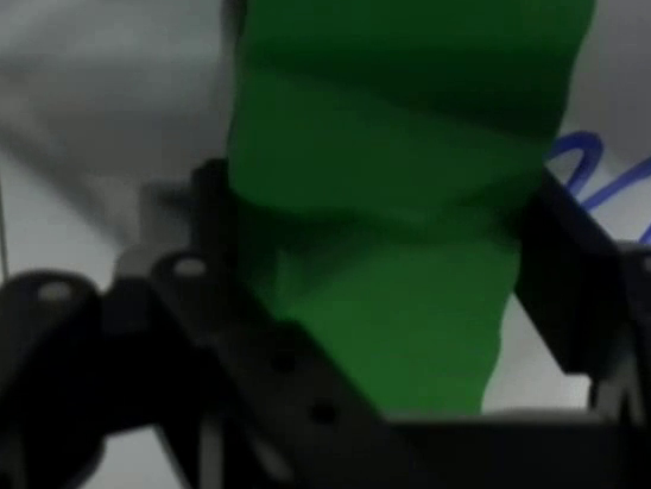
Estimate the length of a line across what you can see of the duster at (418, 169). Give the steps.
True size ~ 5.3 cm
Endpoints: (227, 151), (538, 181)
Size in the image = sqrt((538 - 227)**2 + (181 - 151)**2) = 312 px
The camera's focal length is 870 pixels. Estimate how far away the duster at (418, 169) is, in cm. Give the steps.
Distance = focal length * true size / size in the image = 870 * 5.3 / 312 = 14.8 cm
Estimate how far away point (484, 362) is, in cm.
16.2
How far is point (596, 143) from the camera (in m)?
0.170
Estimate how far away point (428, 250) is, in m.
0.153
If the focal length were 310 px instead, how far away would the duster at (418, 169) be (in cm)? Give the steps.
Distance = focal length * true size / size in the image = 310 * 5.3 / 312 = 5.3 cm
